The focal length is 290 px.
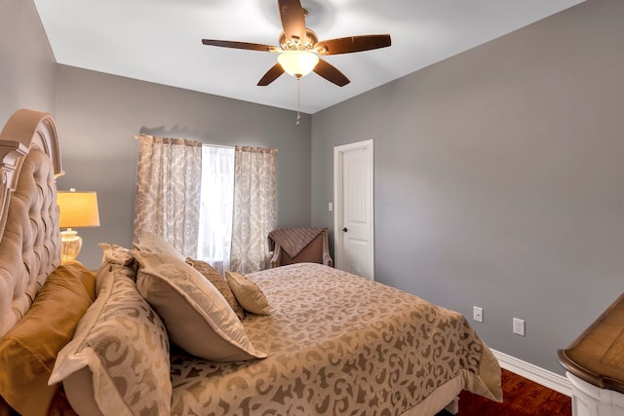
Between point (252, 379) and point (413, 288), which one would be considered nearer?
point (252, 379)

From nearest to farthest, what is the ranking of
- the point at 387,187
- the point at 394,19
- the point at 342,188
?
the point at 394,19 < the point at 387,187 < the point at 342,188

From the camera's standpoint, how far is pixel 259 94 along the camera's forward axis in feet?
12.2

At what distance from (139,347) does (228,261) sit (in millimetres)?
2986

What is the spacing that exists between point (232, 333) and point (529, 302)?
230 centimetres

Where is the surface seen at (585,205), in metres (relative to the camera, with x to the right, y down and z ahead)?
(1.87, -0.02, 1.99)

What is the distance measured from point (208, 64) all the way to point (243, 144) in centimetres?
119

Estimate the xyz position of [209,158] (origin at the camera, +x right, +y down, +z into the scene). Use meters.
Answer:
(-1.31, -0.63, 3.69)

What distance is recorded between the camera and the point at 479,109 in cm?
257

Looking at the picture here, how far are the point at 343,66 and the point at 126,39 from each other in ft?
6.43

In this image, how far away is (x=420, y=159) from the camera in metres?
3.05

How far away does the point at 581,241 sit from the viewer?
201 cm

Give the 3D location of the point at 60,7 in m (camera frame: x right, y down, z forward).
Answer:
(-1.78, -1.42, 2.06)

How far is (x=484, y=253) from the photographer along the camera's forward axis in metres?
2.52

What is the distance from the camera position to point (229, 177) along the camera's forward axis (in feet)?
12.5

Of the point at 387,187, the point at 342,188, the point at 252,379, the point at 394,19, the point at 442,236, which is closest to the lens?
the point at 252,379

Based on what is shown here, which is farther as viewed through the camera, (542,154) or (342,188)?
(342,188)

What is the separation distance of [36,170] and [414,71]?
318cm

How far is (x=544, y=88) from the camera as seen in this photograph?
7.17ft

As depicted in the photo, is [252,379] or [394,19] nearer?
[252,379]

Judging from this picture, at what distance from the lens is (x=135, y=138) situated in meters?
3.24

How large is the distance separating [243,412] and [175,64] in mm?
3065

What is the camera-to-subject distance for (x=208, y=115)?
12.0ft
